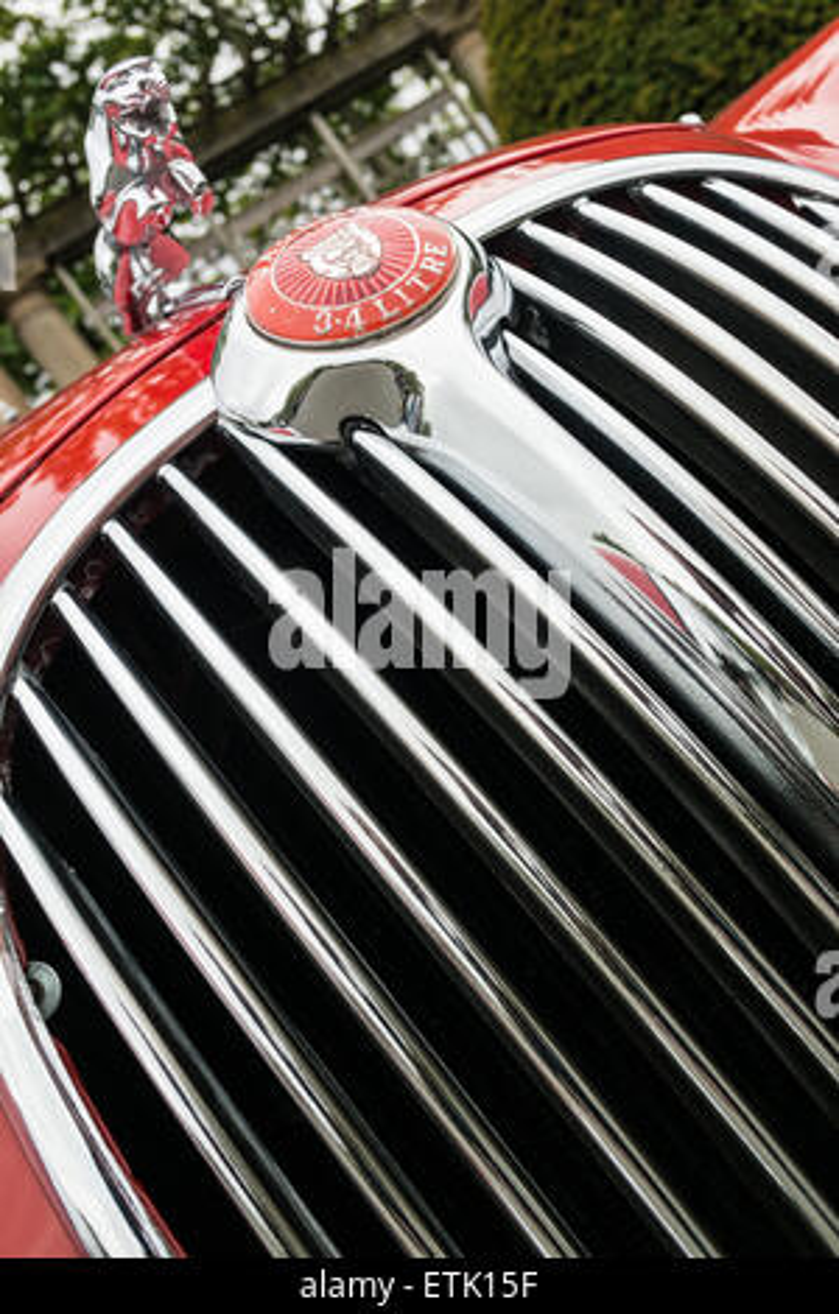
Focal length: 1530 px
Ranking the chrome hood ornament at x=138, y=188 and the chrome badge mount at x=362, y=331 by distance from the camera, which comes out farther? chrome hood ornament
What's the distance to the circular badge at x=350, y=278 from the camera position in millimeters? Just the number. 366
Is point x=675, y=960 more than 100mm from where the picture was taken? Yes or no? Yes
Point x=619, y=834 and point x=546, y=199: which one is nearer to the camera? point x=619, y=834
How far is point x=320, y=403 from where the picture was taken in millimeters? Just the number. 353
